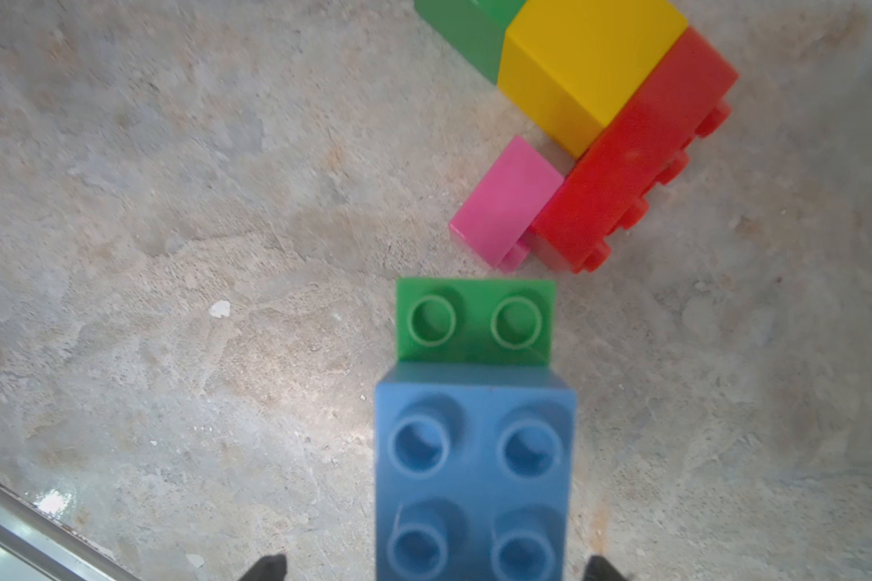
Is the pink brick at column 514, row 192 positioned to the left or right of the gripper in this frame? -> right
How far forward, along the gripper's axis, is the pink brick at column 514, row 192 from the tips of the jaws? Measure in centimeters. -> ~6.3cm
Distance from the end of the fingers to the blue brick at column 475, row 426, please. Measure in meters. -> ~0.052m
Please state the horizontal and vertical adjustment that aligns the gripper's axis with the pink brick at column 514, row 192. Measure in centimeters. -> 2.4cm right, then 7.4cm up
